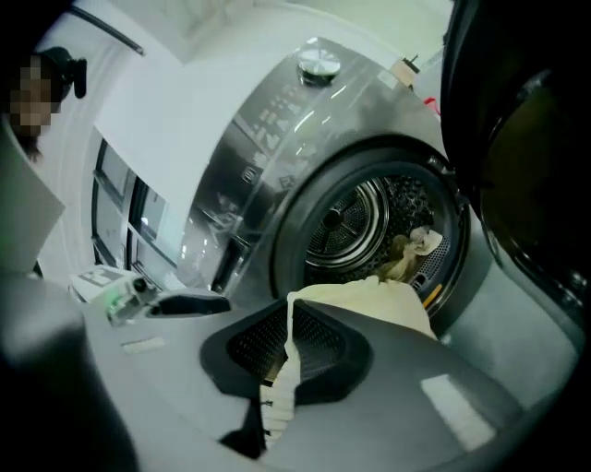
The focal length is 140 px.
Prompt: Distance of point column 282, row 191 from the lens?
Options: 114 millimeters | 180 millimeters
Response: 180 millimeters

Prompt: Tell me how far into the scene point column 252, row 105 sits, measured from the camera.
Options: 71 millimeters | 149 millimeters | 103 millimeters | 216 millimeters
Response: 149 millimeters

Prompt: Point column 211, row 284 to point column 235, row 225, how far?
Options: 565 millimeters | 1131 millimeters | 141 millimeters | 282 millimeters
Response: 141 millimeters

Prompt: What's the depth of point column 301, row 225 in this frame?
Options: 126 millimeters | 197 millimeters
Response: 197 millimeters

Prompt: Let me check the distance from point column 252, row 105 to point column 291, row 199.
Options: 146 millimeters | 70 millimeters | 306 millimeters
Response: 146 millimeters

